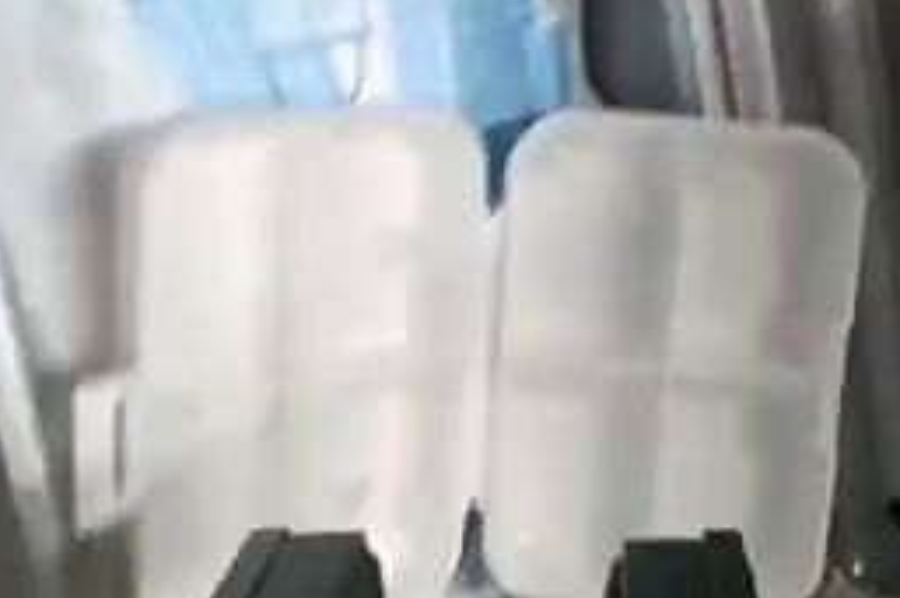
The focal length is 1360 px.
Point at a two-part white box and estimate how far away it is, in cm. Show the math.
Location: (670, 316)
Edges: (75, 400), (838, 400)
Size in pixels = 838 - 75 = 763 px
Real size: about 15.0 cm
Depth = focal length * real size / size in pixels = 1360 * 15.0 / 763 = 26.7 cm
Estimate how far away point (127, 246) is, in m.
0.246
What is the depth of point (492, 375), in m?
0.291
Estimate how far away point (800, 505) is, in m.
0.289
